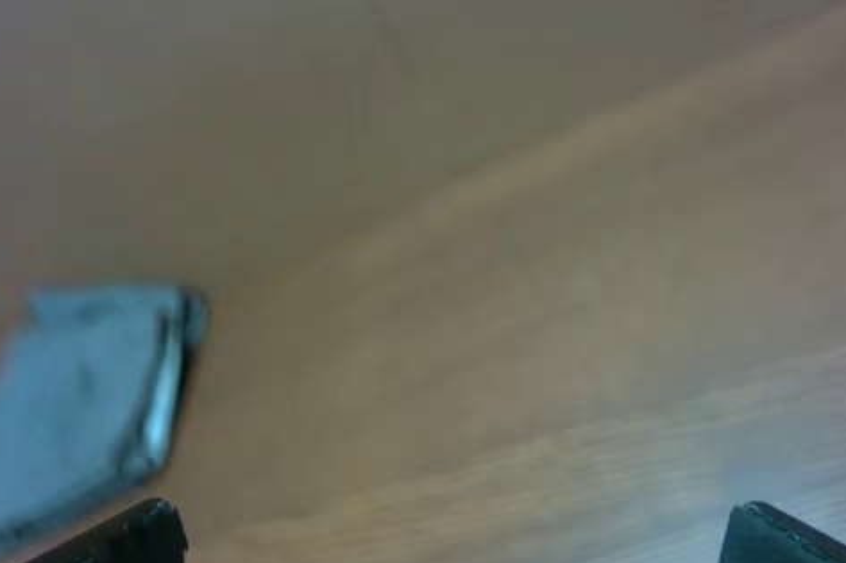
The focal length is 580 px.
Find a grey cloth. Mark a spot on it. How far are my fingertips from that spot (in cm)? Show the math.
Where the fingertips would meet: at (451, 532), depth: about 9.5 cm
Grey cloth: at (74, 429), depth: about 64.3 cm
Forward = object depth - fingertip depth = 64.3 - 9.5 = 54.8 cm
Right of the fingertips: about -42.3 cm
Down from the fingertips: about 8.9 cm
Distance = sqrt(forward^2 + right^2 + down^2) = sqrt(54.8^2 + (-42.3)^2 + 8.9^2) = 69.8 cm
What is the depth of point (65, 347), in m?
0.71
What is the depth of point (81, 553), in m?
0.07
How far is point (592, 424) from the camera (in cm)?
39.7
